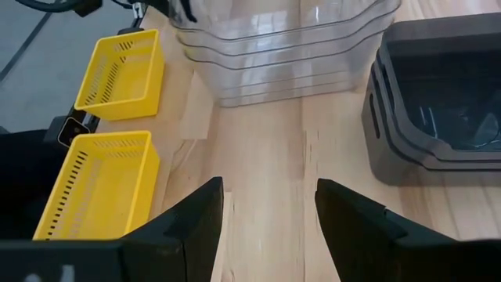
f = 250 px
The gripper tips — how far from the yellow basket @ 98,206?
1: 65.1 centimeters 2: 16.0 centimeters 3: 32.3 centimeters
Answer:
3
